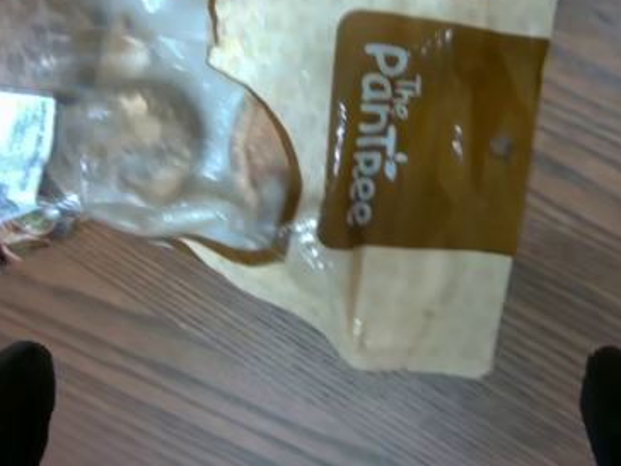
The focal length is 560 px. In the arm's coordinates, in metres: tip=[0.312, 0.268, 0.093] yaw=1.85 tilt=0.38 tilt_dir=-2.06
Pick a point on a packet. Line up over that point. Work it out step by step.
Packet: pixel (350, 166)
Spot straight below the gripper: (391, 247)
Offset right in the image: about -0.013 m
Offset up in the image: about 0.024 m
Image right, in the arm's axes = (cos(yaw), sin(yaw)) = (cos(1.85), sin(1.85)) = (-0.276, 0.961)
Image up, in the arm's axes = (-sin(yaw), cos(yaw)) = (-0.961, -0.276)
Move = offset right * image right + offset up * image up = -0.013 * (-0.276, 0.961) + 0.024 * (-0.961, -0.276) = (-0.019, -0.019) m
Target = tip + move = (0.312, 0.268) + (-0.019, -0.019) = (0.293, 0.249) m
Length of the move = sqrt((-0.019)^2 + (-0.019)^2) = 0.027 m
Already lined up (within 0.02 m)? 0.027 >= 0.02, so no
